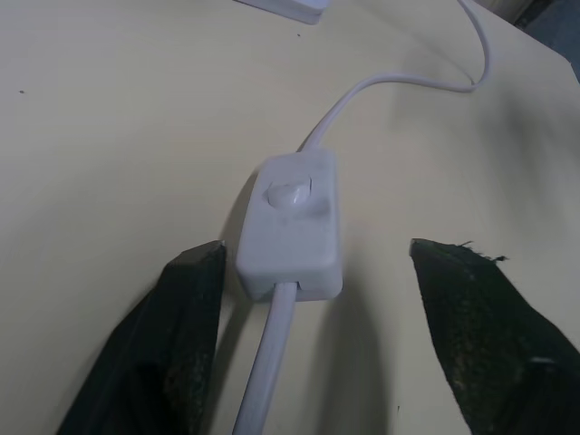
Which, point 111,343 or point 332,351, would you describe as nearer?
point 111,343

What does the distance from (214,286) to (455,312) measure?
0.056 meters

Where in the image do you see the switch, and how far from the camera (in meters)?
(292,226), 0.096 meters

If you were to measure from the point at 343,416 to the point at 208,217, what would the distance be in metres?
0.071

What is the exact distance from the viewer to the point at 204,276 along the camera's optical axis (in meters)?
0.080

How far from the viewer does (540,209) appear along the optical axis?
20.7 centimetres

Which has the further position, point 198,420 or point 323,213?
point 323,213

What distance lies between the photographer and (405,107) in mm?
213

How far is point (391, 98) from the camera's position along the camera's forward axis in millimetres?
213

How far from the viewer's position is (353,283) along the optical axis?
12.0 cm

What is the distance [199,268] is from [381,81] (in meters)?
0.186

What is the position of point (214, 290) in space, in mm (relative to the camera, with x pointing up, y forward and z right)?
(-18, 89, -19)

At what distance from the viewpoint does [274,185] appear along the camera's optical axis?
0.361ft

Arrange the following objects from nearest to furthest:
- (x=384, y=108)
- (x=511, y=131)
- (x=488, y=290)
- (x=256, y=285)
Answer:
1. (x=488, y=290)
2. (x=256, y=285)
3. (x=384, y=108)
4. (x=511, y=131)

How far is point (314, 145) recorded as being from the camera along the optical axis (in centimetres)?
15.3

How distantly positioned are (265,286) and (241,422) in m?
0.033

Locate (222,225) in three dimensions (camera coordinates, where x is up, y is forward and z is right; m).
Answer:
(-0.002, 0.117, -0.022)

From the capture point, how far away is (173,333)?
0.203ft
